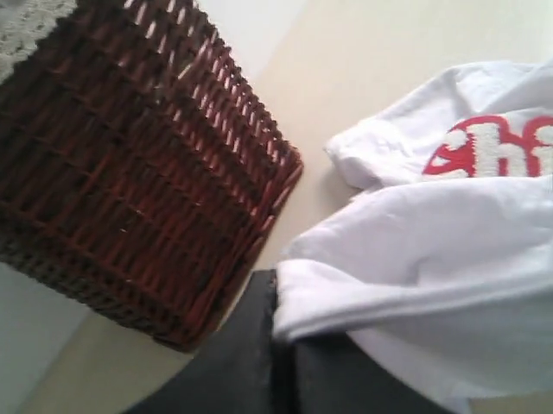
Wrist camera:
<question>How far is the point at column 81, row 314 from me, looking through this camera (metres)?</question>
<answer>It's about 0.619 metres away.</answer>
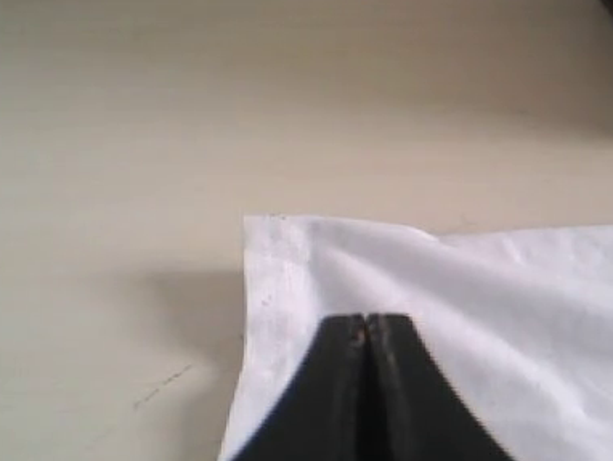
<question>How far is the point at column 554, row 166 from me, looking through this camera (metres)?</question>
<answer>It's about 0.420 metres away.</answer>
